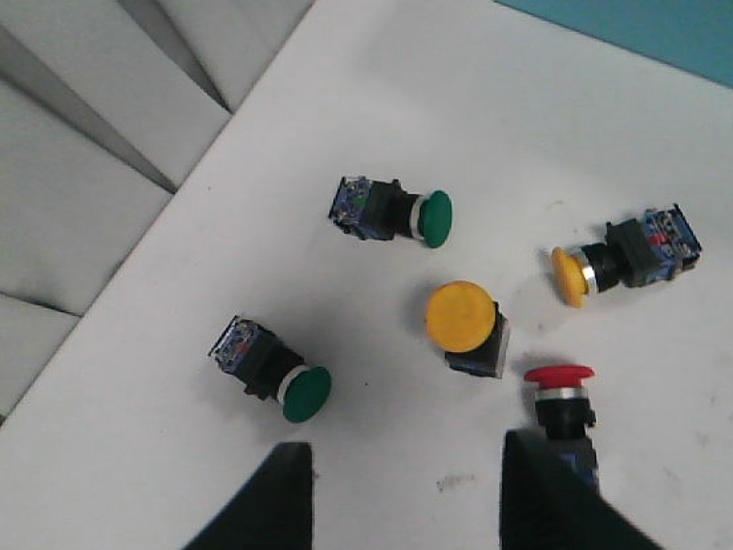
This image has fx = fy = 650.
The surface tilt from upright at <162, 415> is 90°.
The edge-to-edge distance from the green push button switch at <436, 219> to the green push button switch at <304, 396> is 10.5 centimeters.
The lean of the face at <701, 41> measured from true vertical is 2°.
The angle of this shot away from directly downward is 27°.
